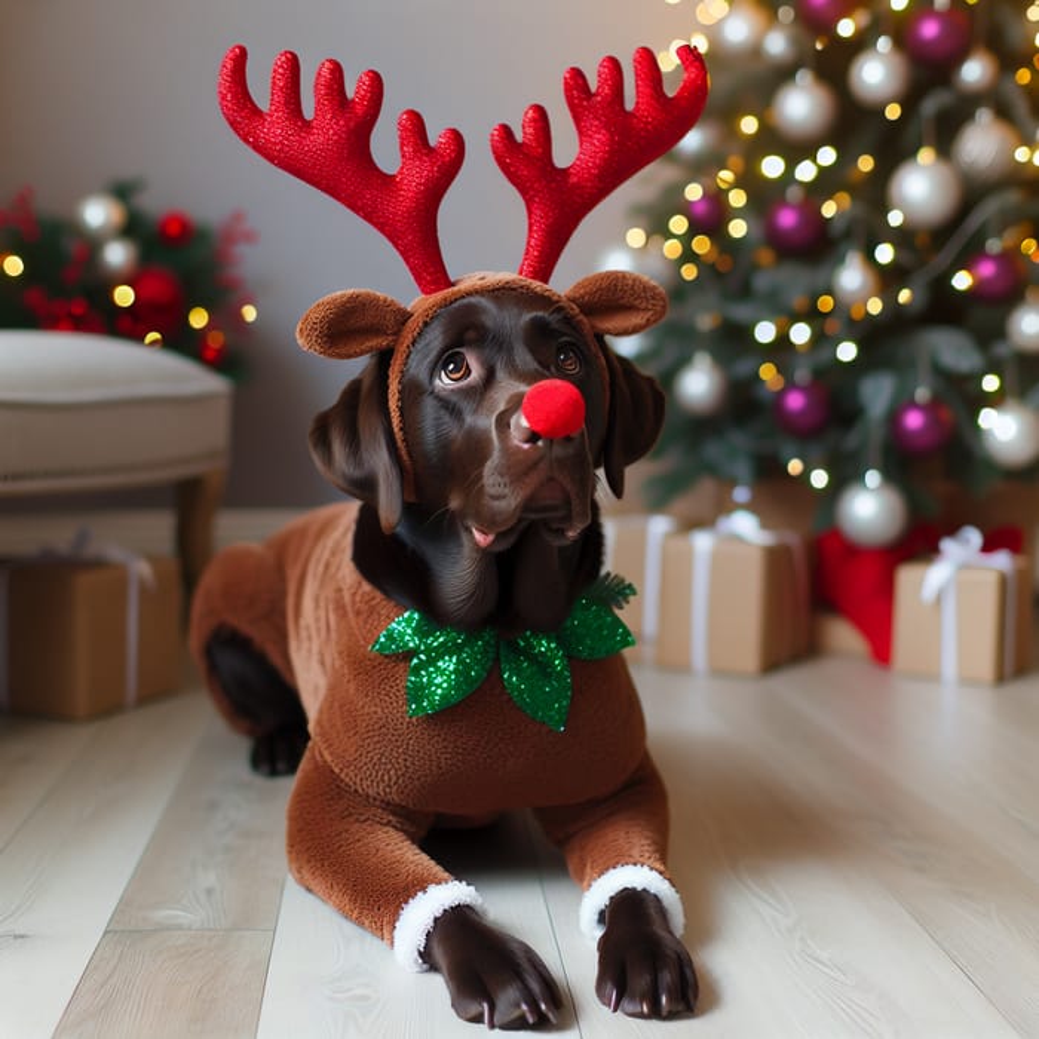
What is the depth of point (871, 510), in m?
2.590
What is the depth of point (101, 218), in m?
3.092
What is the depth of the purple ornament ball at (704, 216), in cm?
281.6
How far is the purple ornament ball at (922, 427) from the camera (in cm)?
259.2
